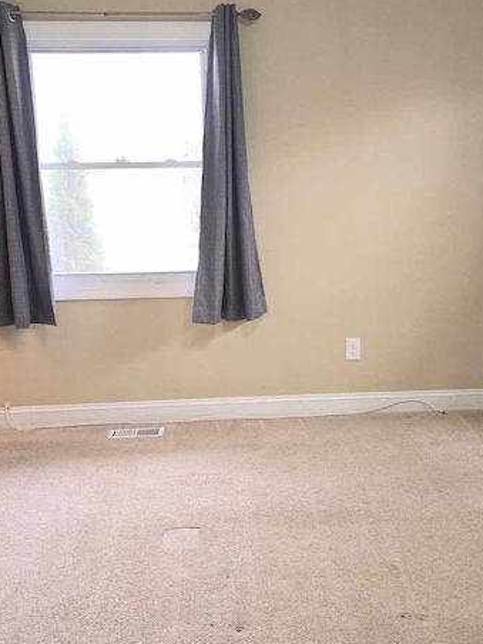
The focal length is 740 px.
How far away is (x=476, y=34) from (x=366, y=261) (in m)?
1.35

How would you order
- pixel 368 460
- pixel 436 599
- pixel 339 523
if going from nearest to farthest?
1. pixel 436 599
2. pixel 339 523
3. pixel 368 460

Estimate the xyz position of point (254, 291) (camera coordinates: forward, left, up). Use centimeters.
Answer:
(396, -7, 17)

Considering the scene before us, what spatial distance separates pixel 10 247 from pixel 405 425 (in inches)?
91.1

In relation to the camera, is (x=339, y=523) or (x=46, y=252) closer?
(x=339, y=523)

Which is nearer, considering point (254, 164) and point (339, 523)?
point (339, 523)

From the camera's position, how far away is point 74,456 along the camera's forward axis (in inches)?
148

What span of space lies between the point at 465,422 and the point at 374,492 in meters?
1.10

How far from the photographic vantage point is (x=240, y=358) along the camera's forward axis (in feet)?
13.7

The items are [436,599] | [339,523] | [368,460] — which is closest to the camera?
[436,599]

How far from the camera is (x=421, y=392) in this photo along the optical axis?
4267 mm

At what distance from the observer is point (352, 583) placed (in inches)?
99.5

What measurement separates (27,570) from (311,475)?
1.34 meters

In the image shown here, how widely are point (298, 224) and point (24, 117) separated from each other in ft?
5.00

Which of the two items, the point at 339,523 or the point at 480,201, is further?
the point at 480,201

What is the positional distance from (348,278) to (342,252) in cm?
15

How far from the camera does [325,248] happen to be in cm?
409

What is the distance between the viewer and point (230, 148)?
12.6ft

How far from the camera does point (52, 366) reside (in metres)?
4.12

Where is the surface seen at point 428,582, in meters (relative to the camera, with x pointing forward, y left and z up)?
(2.52, -0.64, -0.90)

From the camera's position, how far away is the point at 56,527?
3.02 meters

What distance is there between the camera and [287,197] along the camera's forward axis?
13.2 ft

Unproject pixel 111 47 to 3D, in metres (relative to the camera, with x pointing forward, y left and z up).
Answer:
(3.87, 0.68, 1.44)
